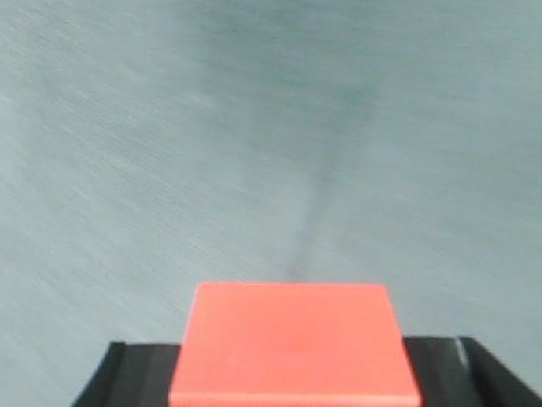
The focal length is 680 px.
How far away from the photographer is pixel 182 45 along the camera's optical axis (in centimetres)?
21.4

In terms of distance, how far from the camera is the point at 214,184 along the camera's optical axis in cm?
22.1

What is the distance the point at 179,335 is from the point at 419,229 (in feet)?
0.289

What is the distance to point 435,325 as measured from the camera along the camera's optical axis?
0.735ft

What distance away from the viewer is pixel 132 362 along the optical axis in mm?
105

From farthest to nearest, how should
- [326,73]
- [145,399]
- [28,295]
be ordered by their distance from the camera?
[28,295] → [326,73] → [145,399]

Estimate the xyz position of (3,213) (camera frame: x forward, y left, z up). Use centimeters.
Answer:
(22.9, 8.9, -0.3)

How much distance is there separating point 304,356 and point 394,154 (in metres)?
0.126

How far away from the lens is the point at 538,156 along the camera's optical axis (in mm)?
211

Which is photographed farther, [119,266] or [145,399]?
[119,266]

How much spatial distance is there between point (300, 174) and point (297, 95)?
0.025 m

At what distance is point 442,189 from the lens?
215 millimetres

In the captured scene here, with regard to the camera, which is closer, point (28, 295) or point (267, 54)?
point (267, 54)

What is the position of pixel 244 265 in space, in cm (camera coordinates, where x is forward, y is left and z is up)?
(22.5, 0.9, -2.1)

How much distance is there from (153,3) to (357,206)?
9.0cm

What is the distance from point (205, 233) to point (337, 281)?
0.046 m

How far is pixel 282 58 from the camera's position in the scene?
0.694ft

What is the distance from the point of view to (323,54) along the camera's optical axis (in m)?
0.210

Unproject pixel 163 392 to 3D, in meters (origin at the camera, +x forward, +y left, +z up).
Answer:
(0.097, 0.015, -0.027)

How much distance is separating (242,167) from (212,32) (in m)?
0.044

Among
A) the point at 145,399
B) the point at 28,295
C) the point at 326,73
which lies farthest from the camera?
the point at 28,295

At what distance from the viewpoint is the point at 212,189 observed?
0.221 metres
